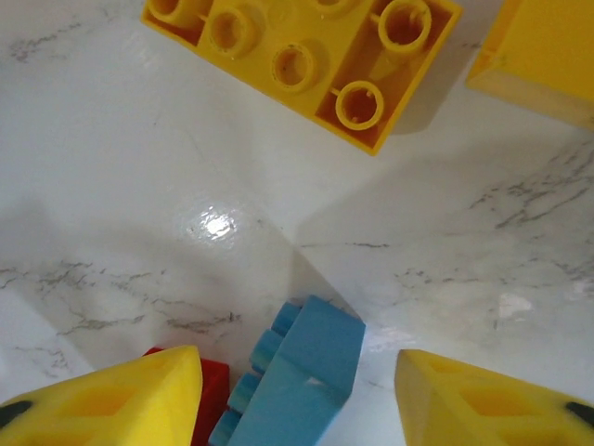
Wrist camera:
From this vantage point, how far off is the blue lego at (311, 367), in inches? 3.2 inches
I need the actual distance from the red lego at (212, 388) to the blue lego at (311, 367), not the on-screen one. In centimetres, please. 5.1 centimetres
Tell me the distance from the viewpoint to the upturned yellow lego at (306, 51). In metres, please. 0.073 metres
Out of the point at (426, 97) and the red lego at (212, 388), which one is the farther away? the red lego at (212, 388)
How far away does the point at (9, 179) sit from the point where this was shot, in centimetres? 13.5 centimetres
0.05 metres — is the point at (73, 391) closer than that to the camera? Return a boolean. false
